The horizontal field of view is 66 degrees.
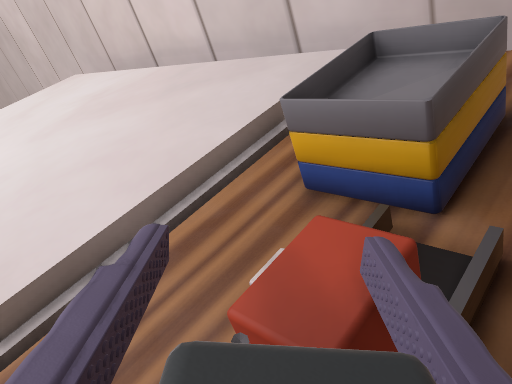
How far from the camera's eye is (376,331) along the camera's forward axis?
0.17m

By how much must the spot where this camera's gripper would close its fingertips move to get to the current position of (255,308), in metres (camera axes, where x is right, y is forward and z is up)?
(-0.004, 0.014, -0.030)

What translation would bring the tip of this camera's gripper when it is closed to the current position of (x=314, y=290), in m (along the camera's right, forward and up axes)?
(0.022, 0.013, -0.021)

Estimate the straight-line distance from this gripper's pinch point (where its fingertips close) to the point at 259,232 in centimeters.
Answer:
21.1

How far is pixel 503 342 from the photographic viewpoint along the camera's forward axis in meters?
0.22

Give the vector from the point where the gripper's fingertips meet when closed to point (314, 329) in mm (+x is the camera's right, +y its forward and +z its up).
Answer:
(20, -5, -33)

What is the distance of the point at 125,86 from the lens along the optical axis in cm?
100.9

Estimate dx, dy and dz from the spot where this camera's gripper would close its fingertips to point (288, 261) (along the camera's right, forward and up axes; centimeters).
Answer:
(1.2, 3.4, -1.1)

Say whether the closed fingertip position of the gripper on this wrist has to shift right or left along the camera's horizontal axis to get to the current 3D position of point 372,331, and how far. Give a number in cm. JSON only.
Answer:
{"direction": "right", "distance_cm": 4.5}

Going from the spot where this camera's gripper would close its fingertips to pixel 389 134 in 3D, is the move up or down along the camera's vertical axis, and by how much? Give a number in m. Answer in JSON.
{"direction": "up", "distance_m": 0.068}

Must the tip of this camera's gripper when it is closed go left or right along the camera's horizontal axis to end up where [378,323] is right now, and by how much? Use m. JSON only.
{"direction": "right", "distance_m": 0.049}

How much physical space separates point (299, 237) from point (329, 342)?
6.8 centimetres

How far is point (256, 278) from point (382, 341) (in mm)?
69

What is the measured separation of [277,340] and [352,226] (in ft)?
0.24

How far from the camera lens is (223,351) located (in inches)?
1.82

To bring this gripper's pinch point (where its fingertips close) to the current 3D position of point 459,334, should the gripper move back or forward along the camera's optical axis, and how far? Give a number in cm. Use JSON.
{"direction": "back", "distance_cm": 6.4}

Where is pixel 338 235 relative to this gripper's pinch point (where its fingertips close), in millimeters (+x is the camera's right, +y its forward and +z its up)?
(39, 38, 1)

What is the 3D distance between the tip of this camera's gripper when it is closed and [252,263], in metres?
0.18

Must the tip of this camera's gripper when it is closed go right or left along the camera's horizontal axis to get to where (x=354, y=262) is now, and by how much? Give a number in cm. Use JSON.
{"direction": "right", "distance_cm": 4.2}

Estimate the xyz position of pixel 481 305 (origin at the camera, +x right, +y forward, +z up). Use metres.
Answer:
(0.140, 0.246, -0.071)
